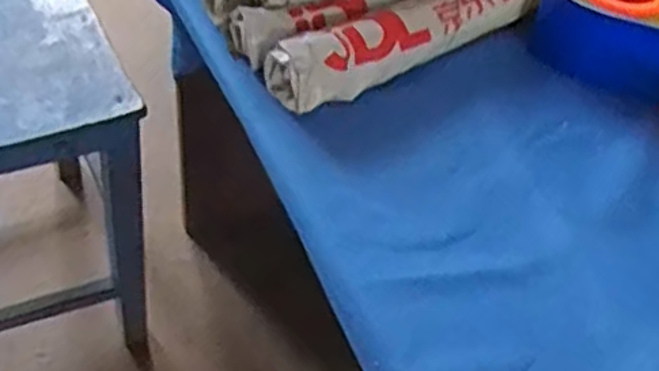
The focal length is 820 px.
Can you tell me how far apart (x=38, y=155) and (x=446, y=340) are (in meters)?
0.530

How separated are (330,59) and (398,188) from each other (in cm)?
10.3

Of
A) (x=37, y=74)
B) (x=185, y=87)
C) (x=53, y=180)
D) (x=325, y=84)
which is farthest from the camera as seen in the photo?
(x=53, y=180)

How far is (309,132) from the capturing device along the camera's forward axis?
575 mm

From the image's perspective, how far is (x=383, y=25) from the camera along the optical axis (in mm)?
594

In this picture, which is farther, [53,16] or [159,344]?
[159,344]

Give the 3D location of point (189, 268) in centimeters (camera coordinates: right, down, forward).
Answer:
(-21.1, 12.5, 124.7)

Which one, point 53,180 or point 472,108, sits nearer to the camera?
point 472,108

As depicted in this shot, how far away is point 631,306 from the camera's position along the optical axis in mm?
500

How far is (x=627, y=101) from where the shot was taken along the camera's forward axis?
63.3 cm

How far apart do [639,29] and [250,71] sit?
0.292 meters

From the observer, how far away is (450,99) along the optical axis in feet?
1.989

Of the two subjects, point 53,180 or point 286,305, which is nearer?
point 286,305

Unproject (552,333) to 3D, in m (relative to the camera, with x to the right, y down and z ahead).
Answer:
(0.129, 0.086, 0.482)

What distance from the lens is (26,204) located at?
1312mm

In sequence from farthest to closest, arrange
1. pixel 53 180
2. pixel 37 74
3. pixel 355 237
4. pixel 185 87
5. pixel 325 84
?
pixel 53 180, pixel 185 87, pixel 37 74, pixel 325 84, pixel 355 237

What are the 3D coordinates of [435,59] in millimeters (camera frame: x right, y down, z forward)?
(81, -97, 630)

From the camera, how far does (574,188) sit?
1.847 feet

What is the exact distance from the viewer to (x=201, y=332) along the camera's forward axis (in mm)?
1186

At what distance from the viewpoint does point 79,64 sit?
35.86 inches

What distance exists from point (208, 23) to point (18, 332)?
66.8cm

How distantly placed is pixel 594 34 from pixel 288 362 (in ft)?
2.150

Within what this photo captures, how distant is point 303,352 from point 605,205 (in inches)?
24.94
